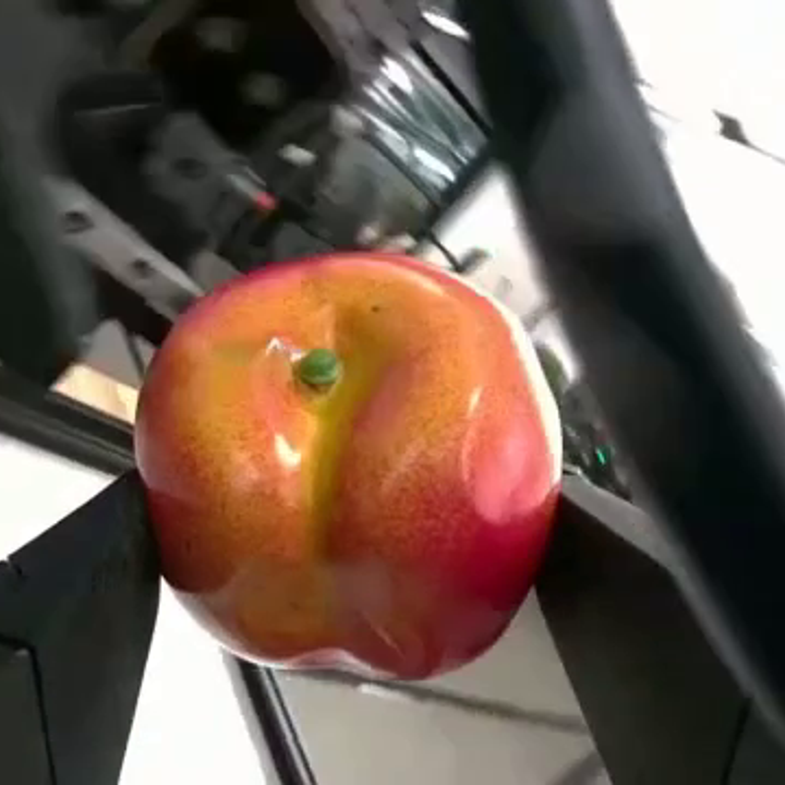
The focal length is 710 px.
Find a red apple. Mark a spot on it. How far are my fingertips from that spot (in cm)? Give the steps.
Where the fingertips would meet: pixel (365, 511), depth ≈ 10.9 cm
Red apple: pixel (352, 437), depth ≈ 9.0 cm
Forward = object depth − fingertip depth = 9.0 − 10.9 = -1.9 cm
Right of the fingertips ≈ -0.3 cm
Down from the fingertips ≈ -1.3 cm
Distance = √(forward² + right² + down²) = √((-1.9)² + (-0.3)² + (-1.3)²) = 2.3 cm
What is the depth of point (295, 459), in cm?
9.0
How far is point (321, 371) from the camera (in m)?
0.092
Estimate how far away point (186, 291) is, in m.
0.188
